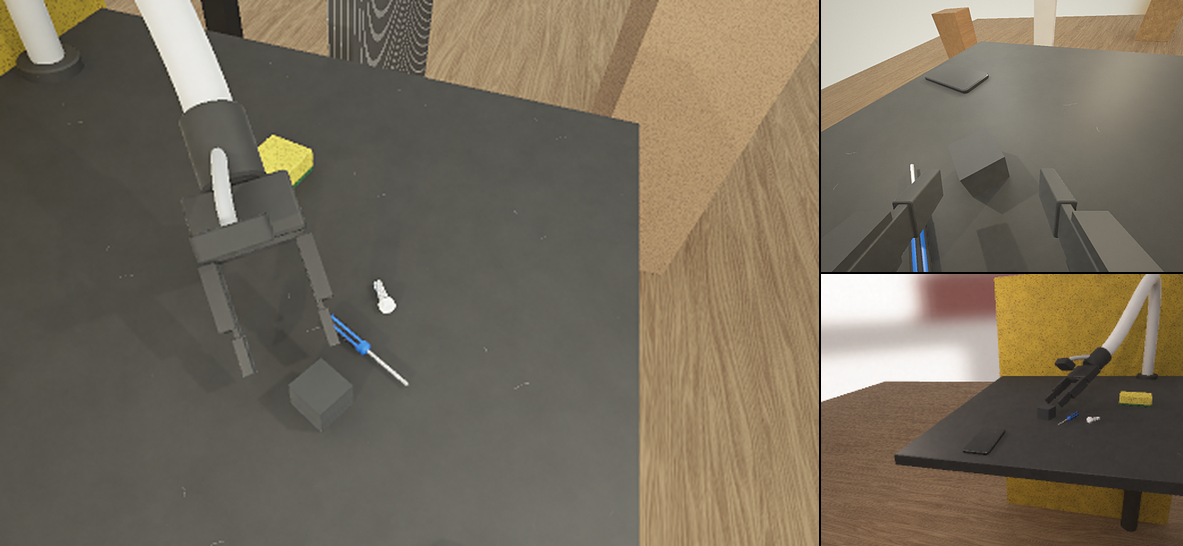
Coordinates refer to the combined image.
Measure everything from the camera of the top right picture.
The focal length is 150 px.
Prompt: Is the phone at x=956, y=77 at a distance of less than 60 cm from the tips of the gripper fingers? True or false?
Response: true

